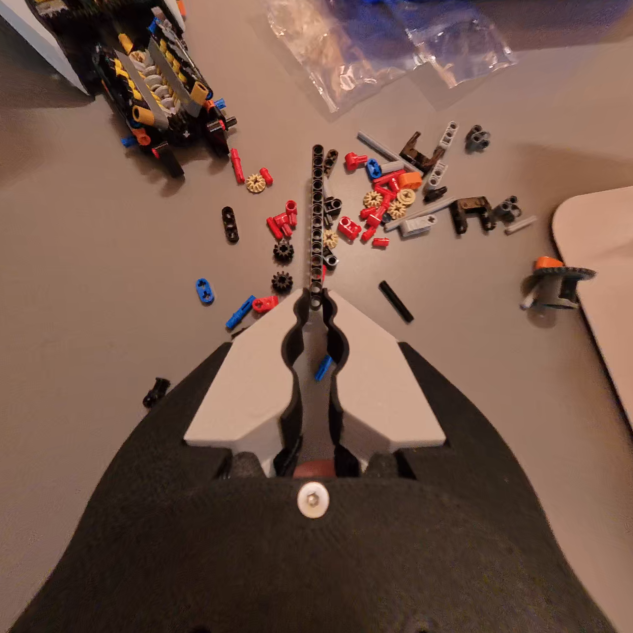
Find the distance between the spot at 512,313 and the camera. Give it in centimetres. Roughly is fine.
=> 18 cm
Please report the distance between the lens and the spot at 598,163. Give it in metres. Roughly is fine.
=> 0.20 m
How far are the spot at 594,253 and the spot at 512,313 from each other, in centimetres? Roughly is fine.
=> 8 cm
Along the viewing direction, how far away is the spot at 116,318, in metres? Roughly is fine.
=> 0.16 m
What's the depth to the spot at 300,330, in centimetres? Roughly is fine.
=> 10 cm
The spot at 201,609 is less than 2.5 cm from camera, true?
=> No
